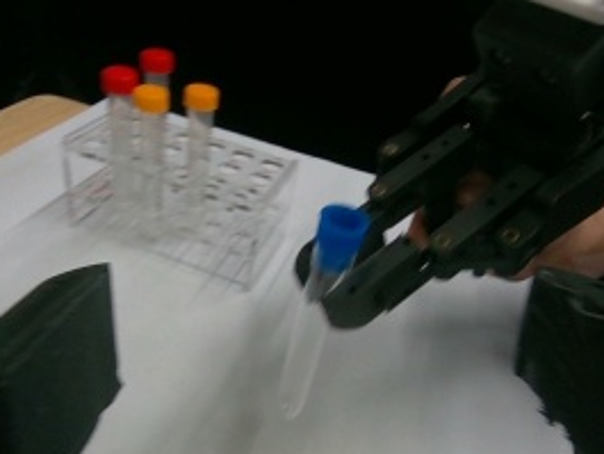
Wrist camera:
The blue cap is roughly 1.5 centimetres across.
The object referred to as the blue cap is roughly 2.2 centimetres long.
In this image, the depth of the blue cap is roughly 17.0 centimetres.
